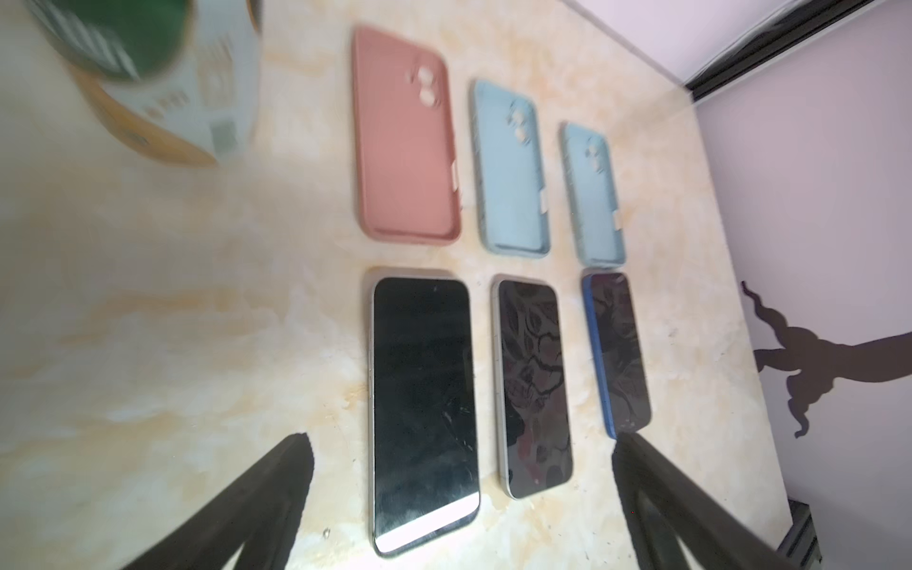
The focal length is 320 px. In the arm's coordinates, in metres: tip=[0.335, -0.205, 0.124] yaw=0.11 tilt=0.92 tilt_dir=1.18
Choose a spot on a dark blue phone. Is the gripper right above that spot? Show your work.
Dark blue phone: at (625, 408)
Spot straight below the gripper: (358, 417)
Gap right in the picture ≈ 0.256 m
Gap up in the picture ≈ -0.006 m, ignoring height (the point only appears above the landing spot because of the viewpoint)
Picture right, in the arm's axes = (cos(yaw), sin(yaw)) = (cos(0.11), sin(0.11)) = (0.994, 0.110)
Picture up, in the arm's axes = (-sin(yaw), cos(yaw)) = (-0.110, 0.994)
Move = gap right · picture right + gap up · picture up = 0.256 · (0.994, 0.110) + (-0.006) · (-0.110, 0.994) = (0.255, 0.022) m
Target = tip + move = (0.335, -0.205) + (0.255, 0.022) = (0.590, -0.183) m
Length of the move = √(0.255² + 0.022²) = 0.256 m
Lined up (within 0.02 m)? 0.256 ≥ 0.02, so no
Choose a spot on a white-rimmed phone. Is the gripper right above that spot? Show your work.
White-rimmed phone: at (533, 422)
Spot straight below the gripper: (358, 417)
Gap right in the picture ≈ 0.132 m
Gap up in the picture ≈ -0.010 m
Picture right, in the arm's axes = (cos(yaw), sin(yaw)) = (cos(0.11), sin(0.11)) = (0.994, 0.110)
Picture up, in the arm's axes = (-sin(yaw), cos(yaw)) = (-0.110, 0.994)
Move = gap right · picture right + gap up · picture up = 0.132 · (0.994, 0.110) + (-0.010) · (-0.110, 0.994) = (0.132, 0.005) m
Target = tip + move = (0.335, -0.205) + (0.132, 0.005) = (0.467, -0.200) m
Length of the move = √(0.132² + 0.005²) = 0.132 m
Lined up (within 0.02 m)? 0.132 ≥ 0.02, so no
